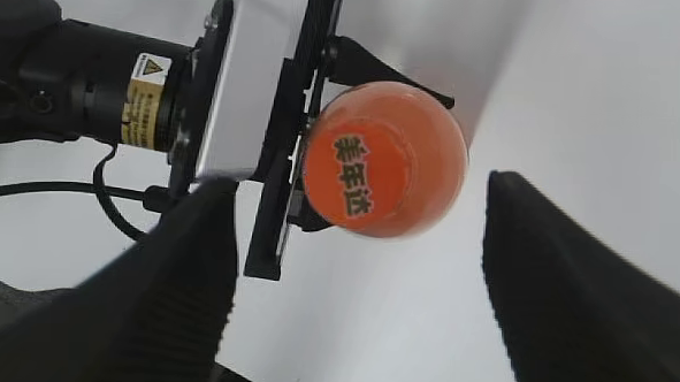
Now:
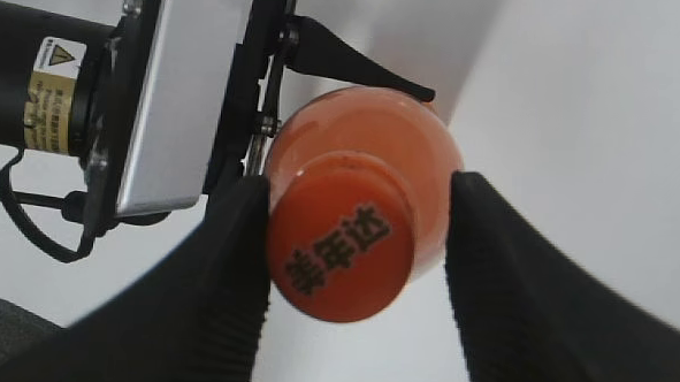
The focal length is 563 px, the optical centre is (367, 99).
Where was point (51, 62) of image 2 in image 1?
[144, 72]
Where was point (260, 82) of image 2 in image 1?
[306, 91]
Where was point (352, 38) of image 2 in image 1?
[387, 59]
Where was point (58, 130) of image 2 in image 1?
[147, 126]
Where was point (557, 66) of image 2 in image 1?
[572, 83]
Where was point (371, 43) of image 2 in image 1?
[404, 64]
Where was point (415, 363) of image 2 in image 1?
[446, 356]
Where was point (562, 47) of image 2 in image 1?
[576, 66]
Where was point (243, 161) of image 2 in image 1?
[291, 158]
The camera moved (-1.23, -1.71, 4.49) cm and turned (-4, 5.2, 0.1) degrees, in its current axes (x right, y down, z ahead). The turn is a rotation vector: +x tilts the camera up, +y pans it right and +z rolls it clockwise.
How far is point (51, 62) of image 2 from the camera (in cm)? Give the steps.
Same point in image 1: (144, 72)
Lens distortion: small
Corrected for the turn = (144, 72) rotated by (4, -5.2, -0.1) degrees = (81, 31)
Shift in y = 31 - 62 = -31 px
Pixels from centre = 31 - 99 = -68 px
Depth = (focal length × move down - pixels from centre × move ahead) / shift = (563 × (-1.71) - (-68) × 4.49) / (-31) = (-962.73 - (-305.32)) / (-31) = -657.41 / (-31) = 21.2 cm
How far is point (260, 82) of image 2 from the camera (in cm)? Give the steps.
Same point in image 1: (306, 91)
Lens distortion: small
Corrected for the turn = (306, 91) rotated by (4, -5.2, -0.1) degrees = (253, 51)
Shift in y = 51 - 82 = -31 px
Pixels from centre = 51 - 99 = -48 px
Depth = (focal length × move down - pixels from centre × move ahead) / shift = (563 × (-1.71) - (-48) × 4.49) / (-31) = (-962.73 - (-215.52)) / (-31) = -747.21 / (-31) = 24.1 cm
